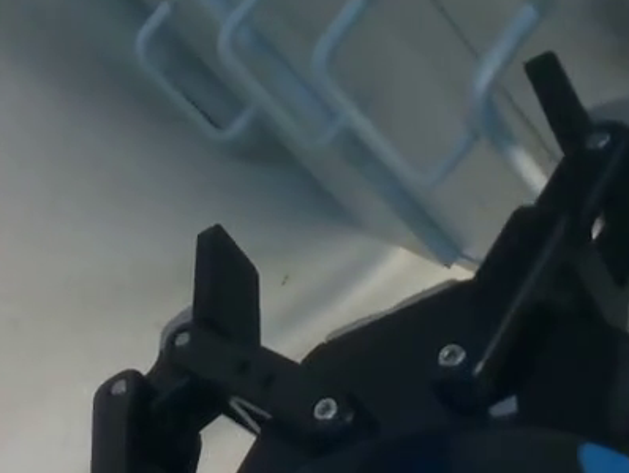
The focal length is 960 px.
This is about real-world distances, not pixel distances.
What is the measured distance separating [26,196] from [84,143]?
0.132 ft

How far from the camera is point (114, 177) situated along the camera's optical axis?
500mm

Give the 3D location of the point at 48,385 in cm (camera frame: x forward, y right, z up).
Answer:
(51.0, -14.4, -8.0)

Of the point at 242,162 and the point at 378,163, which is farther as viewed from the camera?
the point at 242,162

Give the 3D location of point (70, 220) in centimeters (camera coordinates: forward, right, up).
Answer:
(49.4, -12.7, 0.8)

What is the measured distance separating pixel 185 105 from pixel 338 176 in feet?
0.309

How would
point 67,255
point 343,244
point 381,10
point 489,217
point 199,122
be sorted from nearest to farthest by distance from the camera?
1. point 381,10
2. point 489,217
3. point 199,122
4. point 67,255
5. point 343,244

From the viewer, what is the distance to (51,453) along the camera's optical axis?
52.1 centimetres

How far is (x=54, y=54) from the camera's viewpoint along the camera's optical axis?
47.1 cm

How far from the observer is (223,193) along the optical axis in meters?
0.532

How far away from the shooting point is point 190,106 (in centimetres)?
45.6

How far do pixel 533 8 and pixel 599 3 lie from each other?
23mm

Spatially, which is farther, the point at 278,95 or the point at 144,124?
the point at 144,124

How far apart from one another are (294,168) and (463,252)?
11.3 cm

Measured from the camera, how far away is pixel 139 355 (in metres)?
0.532

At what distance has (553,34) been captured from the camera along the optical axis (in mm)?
238

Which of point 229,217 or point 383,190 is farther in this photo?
point 229,217

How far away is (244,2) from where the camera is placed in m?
0.372

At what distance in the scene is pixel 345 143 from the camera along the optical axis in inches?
17.47

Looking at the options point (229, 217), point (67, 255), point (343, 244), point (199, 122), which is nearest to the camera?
point (199, 122)

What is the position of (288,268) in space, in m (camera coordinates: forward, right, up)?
(0.564, -0.015, -0.019)

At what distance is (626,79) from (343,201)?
1.078 ft

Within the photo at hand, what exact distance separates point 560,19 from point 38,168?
317 mm
